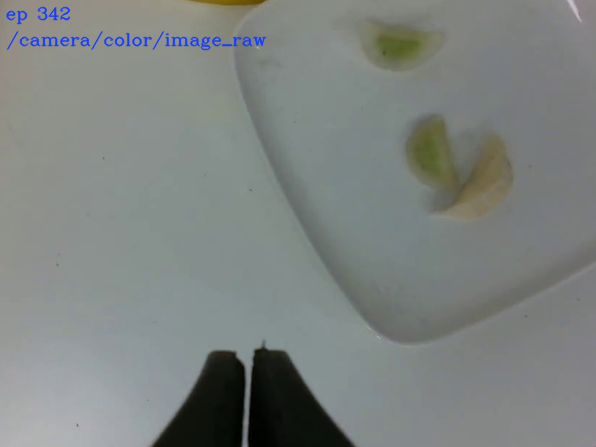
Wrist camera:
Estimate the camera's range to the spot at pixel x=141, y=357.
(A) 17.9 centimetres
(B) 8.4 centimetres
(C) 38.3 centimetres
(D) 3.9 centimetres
C
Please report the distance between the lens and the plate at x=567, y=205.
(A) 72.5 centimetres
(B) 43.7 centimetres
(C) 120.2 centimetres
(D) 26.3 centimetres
B
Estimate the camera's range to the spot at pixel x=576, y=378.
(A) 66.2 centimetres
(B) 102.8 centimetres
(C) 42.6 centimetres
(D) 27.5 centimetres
C
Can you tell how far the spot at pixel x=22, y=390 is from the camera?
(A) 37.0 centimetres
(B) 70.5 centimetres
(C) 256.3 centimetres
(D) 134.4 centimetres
A
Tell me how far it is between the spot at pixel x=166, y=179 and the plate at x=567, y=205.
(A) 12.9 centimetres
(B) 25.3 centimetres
B
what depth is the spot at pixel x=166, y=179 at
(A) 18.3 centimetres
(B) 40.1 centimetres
B
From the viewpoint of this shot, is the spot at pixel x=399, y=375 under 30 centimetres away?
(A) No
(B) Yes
A
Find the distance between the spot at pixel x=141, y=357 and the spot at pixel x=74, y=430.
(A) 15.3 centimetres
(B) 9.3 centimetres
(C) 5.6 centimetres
C
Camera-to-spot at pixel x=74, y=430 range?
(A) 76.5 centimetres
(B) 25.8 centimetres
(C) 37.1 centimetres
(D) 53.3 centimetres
C
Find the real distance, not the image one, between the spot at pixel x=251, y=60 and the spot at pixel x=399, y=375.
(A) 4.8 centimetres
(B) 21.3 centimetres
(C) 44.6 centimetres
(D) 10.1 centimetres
B
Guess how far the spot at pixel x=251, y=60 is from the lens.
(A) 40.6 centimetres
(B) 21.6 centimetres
A
